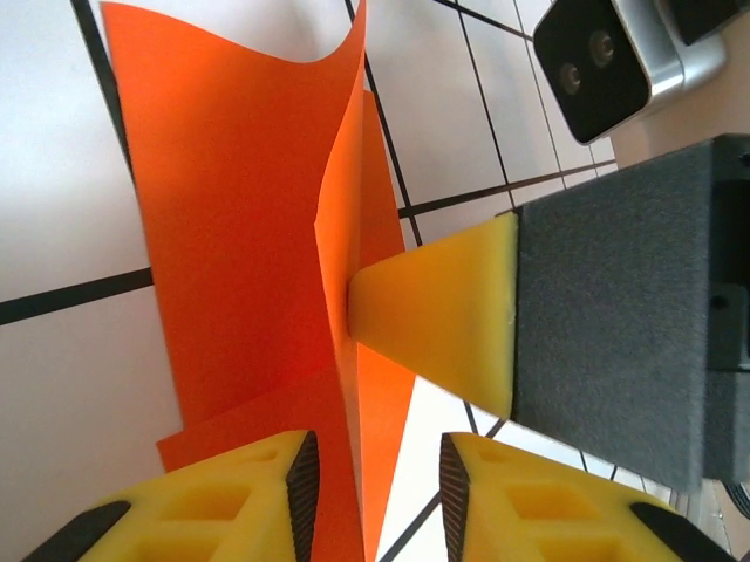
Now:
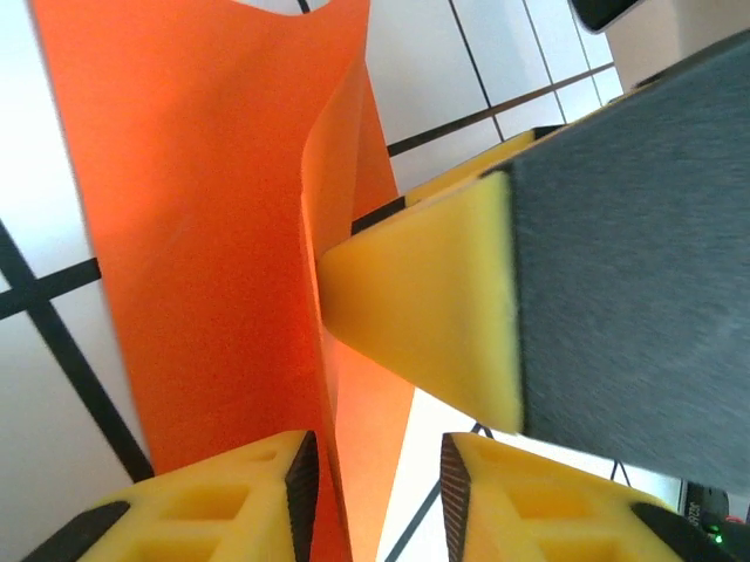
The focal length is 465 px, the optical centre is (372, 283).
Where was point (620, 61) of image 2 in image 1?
[619, 158]
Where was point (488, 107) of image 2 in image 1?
[505, 183]
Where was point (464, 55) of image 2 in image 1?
[490, 140]
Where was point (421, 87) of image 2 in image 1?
[454, 161]
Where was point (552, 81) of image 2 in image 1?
[561, 169]
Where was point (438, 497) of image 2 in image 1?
[438, 504]
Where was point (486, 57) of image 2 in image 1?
[508, 144]
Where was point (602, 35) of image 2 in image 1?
[607, 136]
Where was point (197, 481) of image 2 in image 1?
on the gripper
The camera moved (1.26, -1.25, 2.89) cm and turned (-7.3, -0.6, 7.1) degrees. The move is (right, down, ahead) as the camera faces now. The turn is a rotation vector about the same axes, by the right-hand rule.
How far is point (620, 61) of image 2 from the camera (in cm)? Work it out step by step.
Same point in image 1: (619, 158)
Lens distortion: small
With the camera's turn undone = (619, 158) rotated by (7.3, 0.6, -7.1) degrees = (615, 59)
Disparity in x = 615 − 620 = -5 px, too small to triangulate
Estimated depth ≈ 46.0 cm
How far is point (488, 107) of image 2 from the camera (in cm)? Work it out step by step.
Same point in image 1: (505, 183)
Lens distortion: small
With the camera's turn undone = (505, 183) rotated by (7.3, 0.6, -7.1) degrees = (498, 102)
Disparity in x = 498 − 488 = 10 px
Pixels from centre = 498 − 372 = 126 px
Depth = (focal length × move right − pixels from centre × move ahead) / disparity = (465 × 1.26 − 126 × 2.89) / 10 = (585.9 − 364.14) / 10 = 221.76 / 10 = 22.2 cm
